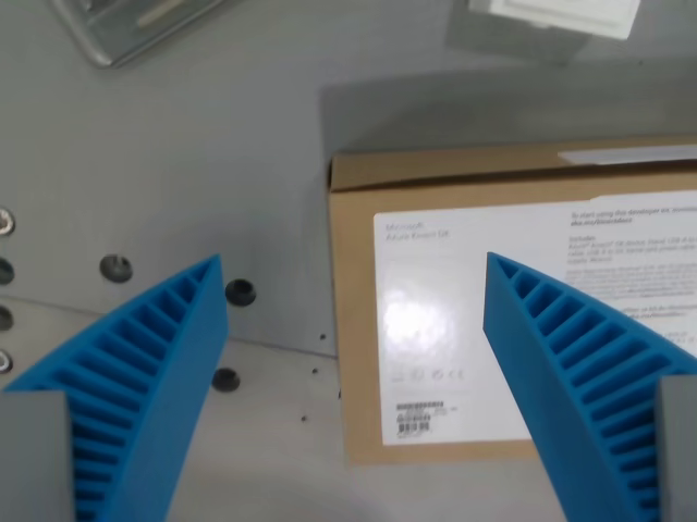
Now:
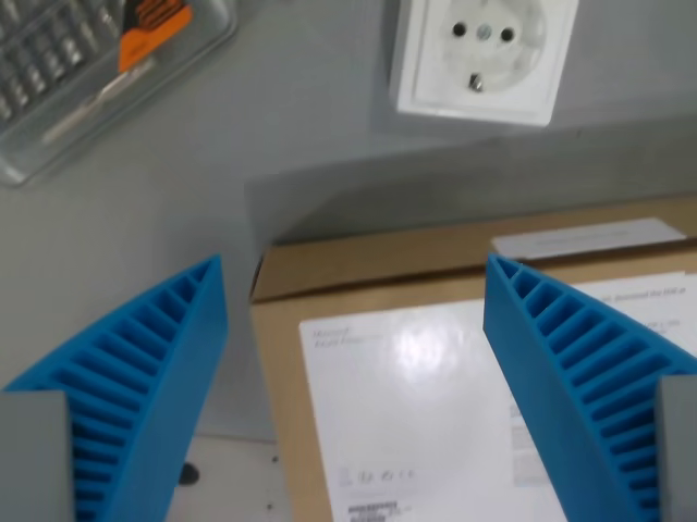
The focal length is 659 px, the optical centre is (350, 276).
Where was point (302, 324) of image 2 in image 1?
[376, 216]
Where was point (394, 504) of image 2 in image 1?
[441, 403]
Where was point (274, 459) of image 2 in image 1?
[315, 370]
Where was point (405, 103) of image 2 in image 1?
[498, 6]
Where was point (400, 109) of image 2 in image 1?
[491, 11]
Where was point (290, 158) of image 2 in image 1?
[366, 65]
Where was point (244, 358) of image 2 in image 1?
[298, 265]
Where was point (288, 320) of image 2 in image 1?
[364, 211]
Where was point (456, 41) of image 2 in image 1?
out of view
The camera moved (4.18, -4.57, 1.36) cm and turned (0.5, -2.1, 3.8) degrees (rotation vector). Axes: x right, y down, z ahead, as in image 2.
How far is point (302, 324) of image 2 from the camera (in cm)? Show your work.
In image 1: (376, 216)
Lens distortion: small
Corrected for the turn = (376, 216) rotated by (-0.5, 2.1, -3.8) degrees = (396, 219)
Parallax in y = 219 - 324 = -105 px
Pixels from centre = 219 - 276 = -57 px
Depth = (focal length * move down - pixels from centre * move ahead) / parallax = (659 * (-4.57) - (-57) * 1.36) / (-105) = (-3011.63 - (-77.52)) / (-105) = -2934.11 / (-105) = 27.9 cm
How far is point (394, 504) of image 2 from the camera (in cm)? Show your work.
In image 1: (441, 403)
Lens distortion: small
Corrected for the turn = (441, 403) rotated by (-0.5, 2.1, -3.8) degrees = (474, 403)
Parallax in y = 403 - 504 = -101 px
Pixels from centre = 403 - 276 = 127 px
Depth = (focal length * move down - pixels from centre * move ahead) / parallax = (659 * (-4.57) - 127 * 1.36) / (-101) = (-3011.63 - 172.72) / (-101) = -3184.35 / (-101) = 31.5 cm
